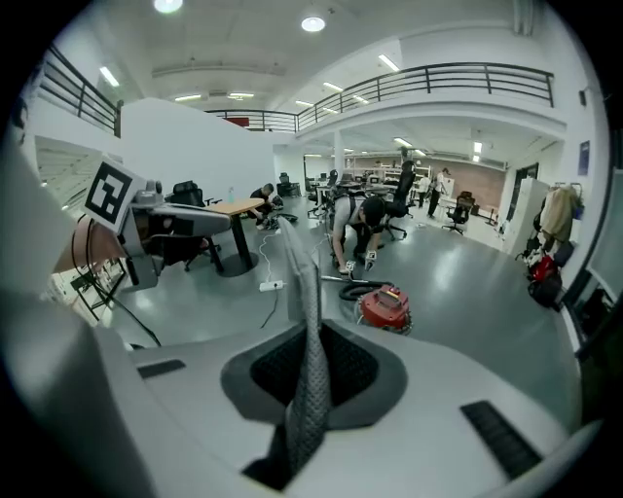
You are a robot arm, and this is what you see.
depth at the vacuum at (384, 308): 62 cm
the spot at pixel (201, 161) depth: 257 cm
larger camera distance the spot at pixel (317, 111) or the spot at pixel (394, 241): the spot at pixel (317, 111)
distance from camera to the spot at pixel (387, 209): 217 cm
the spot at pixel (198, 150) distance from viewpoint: 240 cm
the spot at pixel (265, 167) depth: 388 cm
